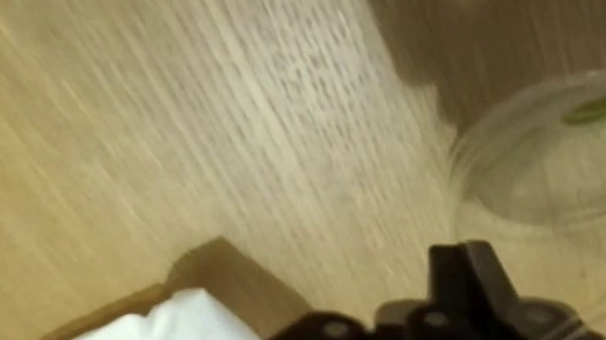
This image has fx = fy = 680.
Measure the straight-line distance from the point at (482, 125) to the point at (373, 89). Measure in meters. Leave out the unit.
0.029
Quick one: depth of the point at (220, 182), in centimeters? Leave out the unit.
20.0
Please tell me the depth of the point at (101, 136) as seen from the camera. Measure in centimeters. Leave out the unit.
19.8
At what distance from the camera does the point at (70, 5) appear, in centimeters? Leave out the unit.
17.6
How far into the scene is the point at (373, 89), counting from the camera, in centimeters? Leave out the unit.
17.5
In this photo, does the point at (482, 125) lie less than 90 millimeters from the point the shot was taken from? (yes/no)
no
